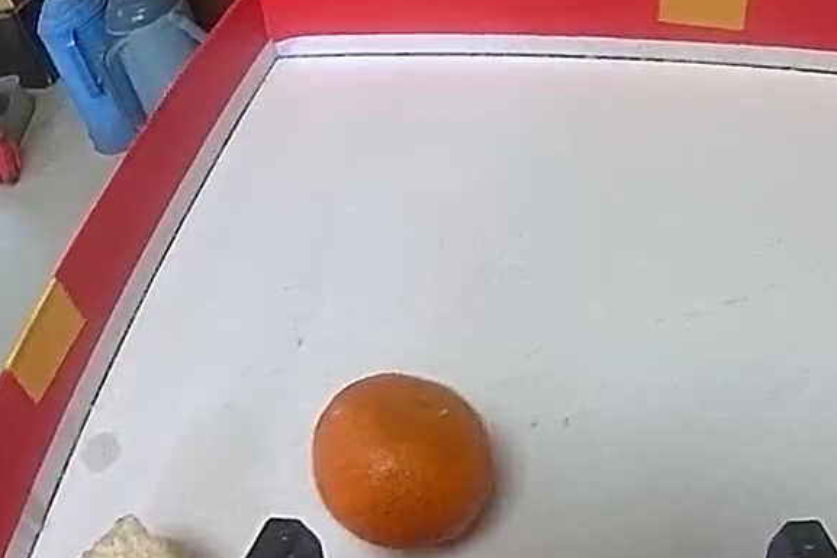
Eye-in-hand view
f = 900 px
Operator: Planning a pinch grasp on the round orange at pixel (x=405, y=476): how wide is it? Answer in a sentence.
Robot: My estimate is 30 mm.
Operator: How far does the camera sit from the round orange at pixel (x=405, y=476)? Tell me briefly.
Robot: Depth: 140 mm.
Operator: What's the camera's distance to the red-bordered white tray? Answer in a sentence.
Robot: It's about 203 mm away.
